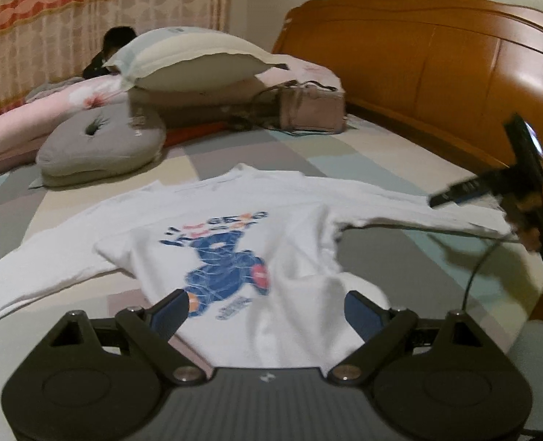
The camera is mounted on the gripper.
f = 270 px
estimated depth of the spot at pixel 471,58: 562 mm.
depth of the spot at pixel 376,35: 879 mm.
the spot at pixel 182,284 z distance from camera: 273 mm.
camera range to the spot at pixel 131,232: 340 mm.
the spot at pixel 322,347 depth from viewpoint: 182 mm.
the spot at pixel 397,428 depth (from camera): 37 mm.
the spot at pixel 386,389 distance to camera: 49 mm.
